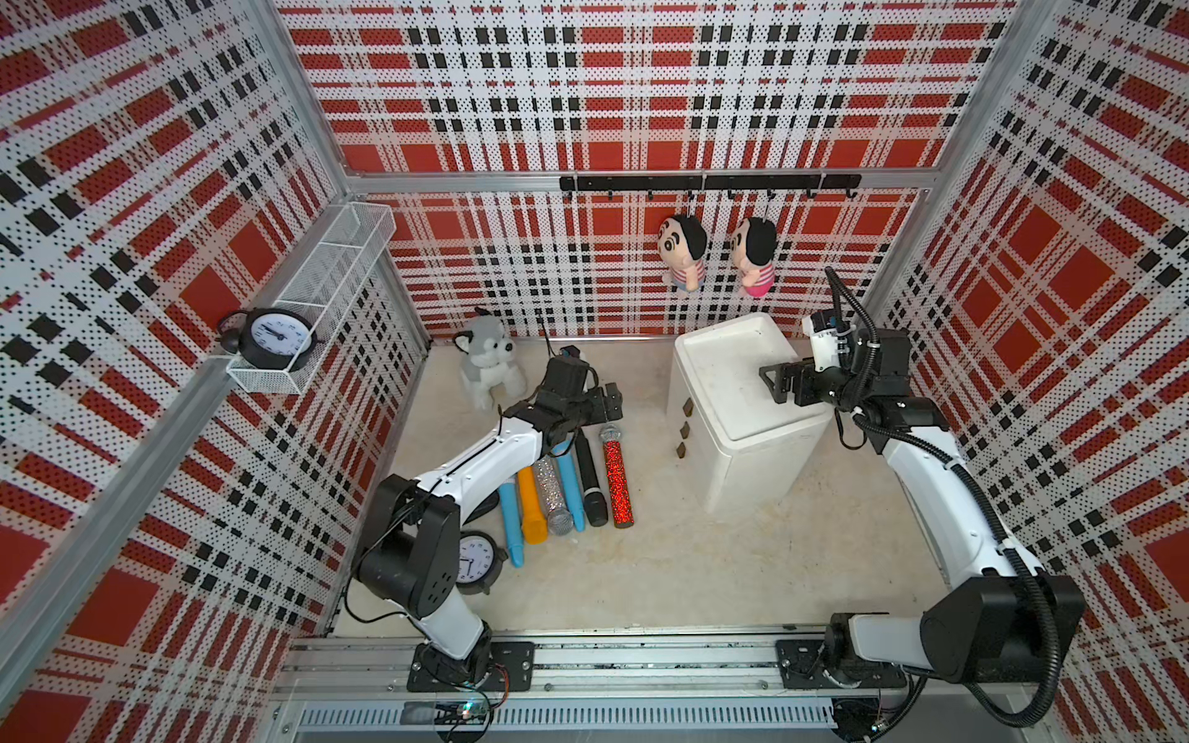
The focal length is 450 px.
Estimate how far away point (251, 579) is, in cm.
69.4
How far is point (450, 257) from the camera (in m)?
1.075
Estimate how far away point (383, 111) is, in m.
0.827
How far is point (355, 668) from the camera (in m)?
0.763
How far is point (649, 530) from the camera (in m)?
0.904
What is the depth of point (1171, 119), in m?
0.550
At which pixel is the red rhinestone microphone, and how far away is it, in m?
(618, 490), 0.925 m
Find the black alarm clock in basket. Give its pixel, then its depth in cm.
(283, 340), 65.3 cm
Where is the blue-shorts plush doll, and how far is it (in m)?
(682, 241), 0.928 m
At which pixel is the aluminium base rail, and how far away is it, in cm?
(755, 682), 74.1 cm
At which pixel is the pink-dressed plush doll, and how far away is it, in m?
(753, 239), 0.955 m
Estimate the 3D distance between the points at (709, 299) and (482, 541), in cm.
80.6
